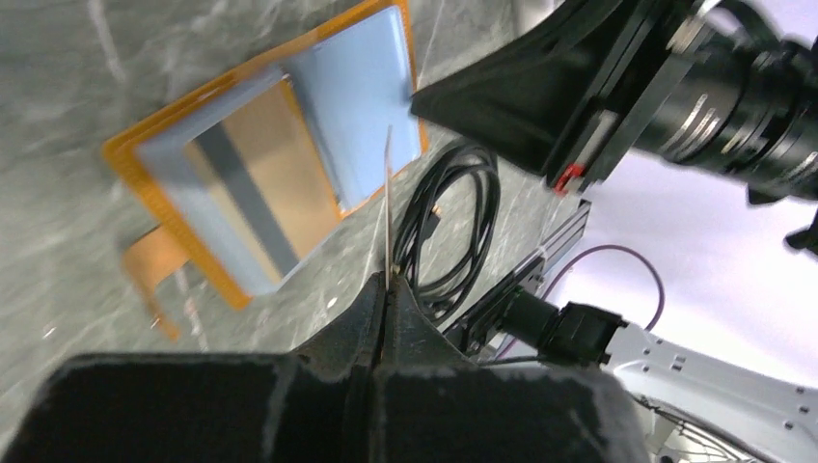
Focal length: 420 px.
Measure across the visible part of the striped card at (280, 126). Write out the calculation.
Physical size ≈ 9.2 cm
Endpoints: (245, 64), (337, 224)
Size in pixels = √((337 − 245)² + (224 − 64)²) = 185 px
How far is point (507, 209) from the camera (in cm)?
45.6
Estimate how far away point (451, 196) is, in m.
0.350
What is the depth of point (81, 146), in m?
0.142
